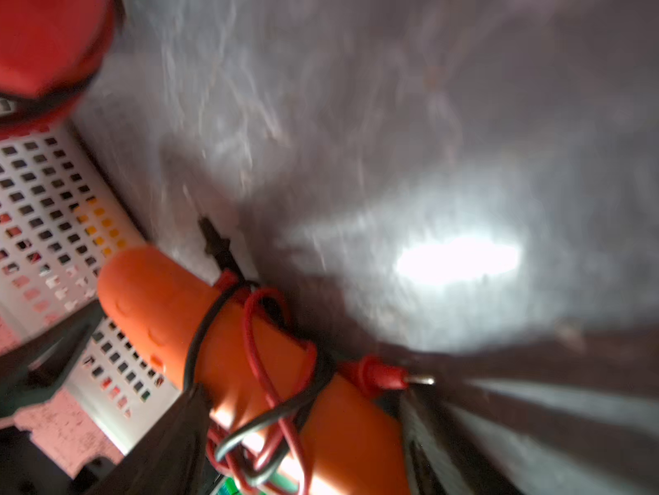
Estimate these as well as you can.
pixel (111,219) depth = 230 mm
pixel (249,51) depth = 68 mm
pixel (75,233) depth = 204 mm
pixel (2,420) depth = 140 mm
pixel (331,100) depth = 62 mm
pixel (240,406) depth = 92 mm
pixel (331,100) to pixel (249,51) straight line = 27 mm
